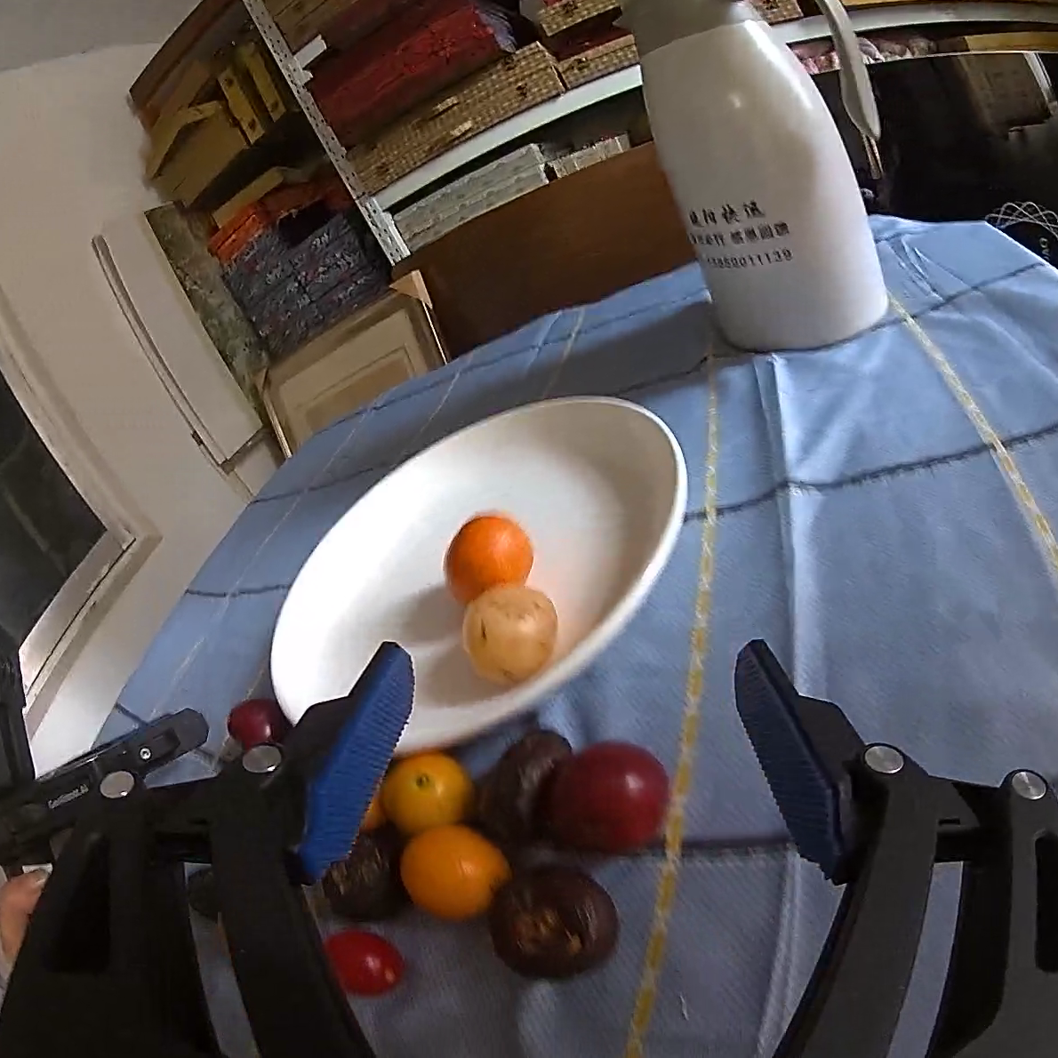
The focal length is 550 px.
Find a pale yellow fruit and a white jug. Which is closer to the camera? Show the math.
Pale yellow fruit: pixel (510, 622), depth ≈ 21.6 cm
White jug: pixel (752, 156), depth ≈ 28.5 cm
Comparison: 21.6 < 28.5
Closer: pale yellow fruit
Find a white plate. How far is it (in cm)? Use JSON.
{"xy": [589, 474], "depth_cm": 33.4}
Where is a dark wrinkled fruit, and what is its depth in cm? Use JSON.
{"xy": [550, 923], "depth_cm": 12.8}
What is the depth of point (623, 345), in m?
0.497
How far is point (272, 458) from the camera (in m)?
1.529
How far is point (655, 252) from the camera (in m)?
1.086
